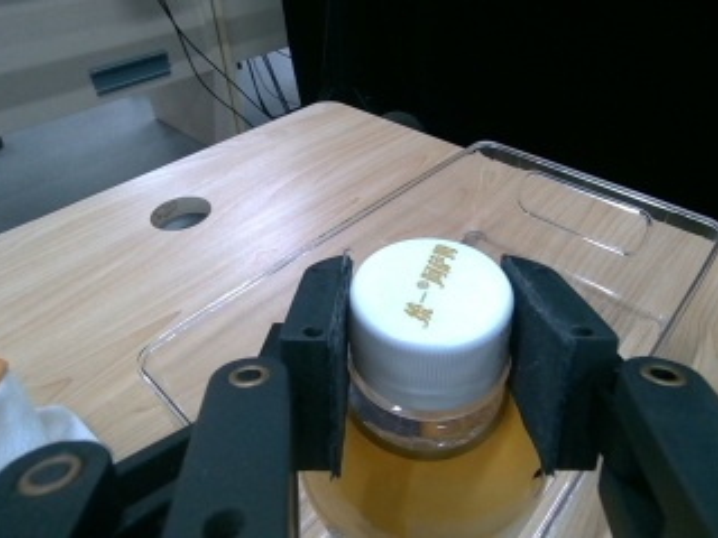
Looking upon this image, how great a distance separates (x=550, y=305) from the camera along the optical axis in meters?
0.078

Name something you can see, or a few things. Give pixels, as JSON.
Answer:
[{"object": "white cap", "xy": [431, 294]}]

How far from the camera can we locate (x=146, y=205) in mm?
422

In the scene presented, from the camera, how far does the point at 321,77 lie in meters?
1.386

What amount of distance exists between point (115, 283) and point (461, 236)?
0.840 feet

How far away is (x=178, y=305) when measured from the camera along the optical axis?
12.93 inches

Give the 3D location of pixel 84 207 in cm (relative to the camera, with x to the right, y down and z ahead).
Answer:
(-23.6, -5.3, 42.3)

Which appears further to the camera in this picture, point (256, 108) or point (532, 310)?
point (256, 108)

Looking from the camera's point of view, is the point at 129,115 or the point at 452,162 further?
the point at 129,115

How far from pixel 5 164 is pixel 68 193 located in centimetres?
35.5

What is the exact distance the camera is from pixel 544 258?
0.353 meters

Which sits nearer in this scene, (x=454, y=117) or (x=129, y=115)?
(x=454, y=117)

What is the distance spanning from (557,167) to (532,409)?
0.844ft

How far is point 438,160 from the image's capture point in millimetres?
467

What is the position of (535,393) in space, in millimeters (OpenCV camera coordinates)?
(29, 21, 80)

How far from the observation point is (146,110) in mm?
2020

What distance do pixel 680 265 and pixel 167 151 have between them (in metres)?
1.760

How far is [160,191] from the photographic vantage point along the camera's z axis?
43.9 cm
